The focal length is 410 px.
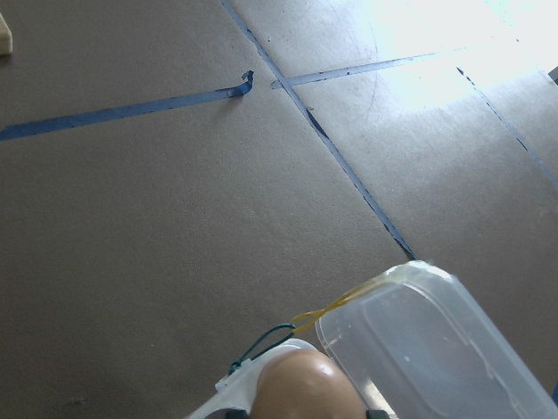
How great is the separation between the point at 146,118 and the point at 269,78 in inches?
5.99

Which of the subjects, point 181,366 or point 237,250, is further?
point 237,250

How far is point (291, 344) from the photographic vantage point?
224 millimetres

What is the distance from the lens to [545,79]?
920mm

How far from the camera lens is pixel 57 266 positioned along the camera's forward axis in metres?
0.230

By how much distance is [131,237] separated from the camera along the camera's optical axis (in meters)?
0.260

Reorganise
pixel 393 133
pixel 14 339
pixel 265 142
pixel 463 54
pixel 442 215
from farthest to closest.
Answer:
pixel 463 54 > pixel 393 133 > pixel 442 215 > pixel 265 142 > pixel 14 339

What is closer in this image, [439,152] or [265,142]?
[265,142]

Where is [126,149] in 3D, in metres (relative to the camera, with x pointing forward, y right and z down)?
(0.291, -0.107, -0.042)

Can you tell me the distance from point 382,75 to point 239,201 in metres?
0.327

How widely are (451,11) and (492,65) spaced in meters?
0.150

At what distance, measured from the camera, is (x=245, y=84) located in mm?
394

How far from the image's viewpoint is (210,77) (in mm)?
375

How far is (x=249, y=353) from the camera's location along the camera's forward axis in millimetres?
257

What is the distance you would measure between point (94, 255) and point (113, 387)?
2.95 inches

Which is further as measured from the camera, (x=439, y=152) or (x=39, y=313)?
(x=439, y=152)

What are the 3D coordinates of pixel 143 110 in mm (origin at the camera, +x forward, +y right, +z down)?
(316, -104, -75)

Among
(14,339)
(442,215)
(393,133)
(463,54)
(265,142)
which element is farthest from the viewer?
(463,54)

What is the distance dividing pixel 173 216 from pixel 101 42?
0.164 m

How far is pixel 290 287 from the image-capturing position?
0.979ft

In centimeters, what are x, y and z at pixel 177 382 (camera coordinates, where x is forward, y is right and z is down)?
(22.9, -5.6, 9.6)

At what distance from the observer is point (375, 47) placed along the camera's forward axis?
57.4 cm

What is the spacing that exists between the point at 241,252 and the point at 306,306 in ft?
0.198
